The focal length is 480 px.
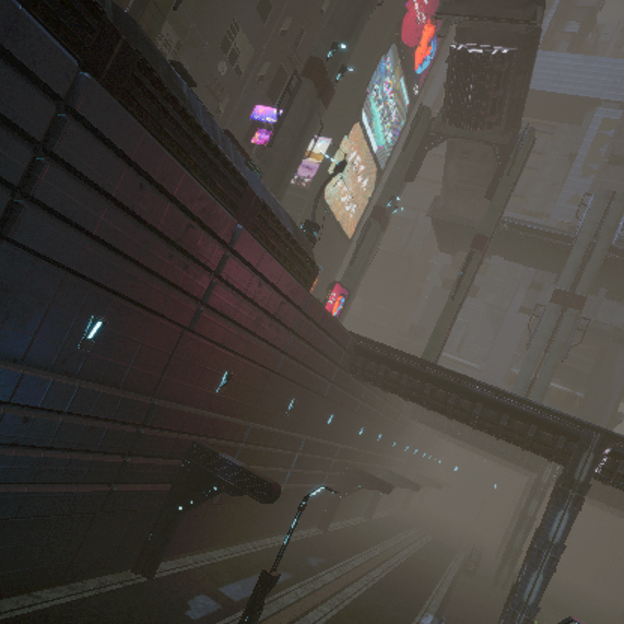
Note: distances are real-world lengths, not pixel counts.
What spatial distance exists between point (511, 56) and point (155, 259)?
27.5 metres

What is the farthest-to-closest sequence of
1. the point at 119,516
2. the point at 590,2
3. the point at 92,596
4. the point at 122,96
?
the point at 590,2 > the point at 119,516 > the point at 92,596 > the point at 122,96

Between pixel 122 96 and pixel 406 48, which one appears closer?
pixel 122 96

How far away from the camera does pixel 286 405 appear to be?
73.1 ft

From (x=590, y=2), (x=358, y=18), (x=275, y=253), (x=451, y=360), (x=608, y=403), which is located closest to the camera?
(x=275, y=253)

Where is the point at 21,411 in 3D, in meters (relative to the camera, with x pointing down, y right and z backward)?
(2.31, -6.54, -10.96)

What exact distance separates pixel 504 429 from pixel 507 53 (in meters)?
22.1

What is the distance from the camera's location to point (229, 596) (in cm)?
1679

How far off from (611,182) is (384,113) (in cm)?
2451

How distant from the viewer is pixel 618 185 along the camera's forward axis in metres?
48.2

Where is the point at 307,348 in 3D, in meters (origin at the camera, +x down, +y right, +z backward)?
(1.76, -0.16, -21.82)

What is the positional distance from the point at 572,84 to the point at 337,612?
60587mm

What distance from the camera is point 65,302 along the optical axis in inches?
447

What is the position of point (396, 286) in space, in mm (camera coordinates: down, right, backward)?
(-3041, 11485, -65413)

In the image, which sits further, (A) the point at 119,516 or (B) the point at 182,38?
(B) the point at 182,38

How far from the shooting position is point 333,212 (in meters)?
40.6

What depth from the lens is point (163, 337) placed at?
14.3 metres

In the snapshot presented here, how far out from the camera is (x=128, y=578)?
15.2 metres

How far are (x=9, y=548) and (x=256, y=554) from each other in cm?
1278

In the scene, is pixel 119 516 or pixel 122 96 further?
pixel 119 516

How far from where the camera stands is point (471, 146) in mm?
36419

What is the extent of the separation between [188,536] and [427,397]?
43.5 feet

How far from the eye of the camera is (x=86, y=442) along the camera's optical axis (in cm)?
1264
